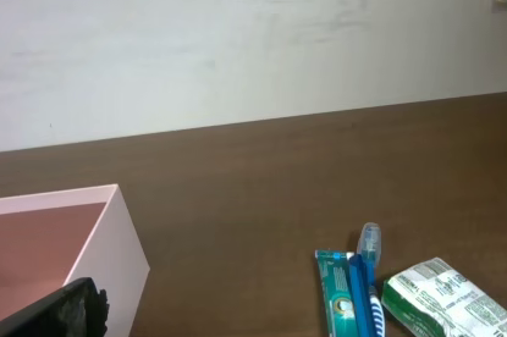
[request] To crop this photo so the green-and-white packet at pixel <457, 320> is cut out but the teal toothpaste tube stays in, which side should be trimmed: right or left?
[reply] Right
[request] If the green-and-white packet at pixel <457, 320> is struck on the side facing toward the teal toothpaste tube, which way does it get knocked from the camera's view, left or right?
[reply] Right
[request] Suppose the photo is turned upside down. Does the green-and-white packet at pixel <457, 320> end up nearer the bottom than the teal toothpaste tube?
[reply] No
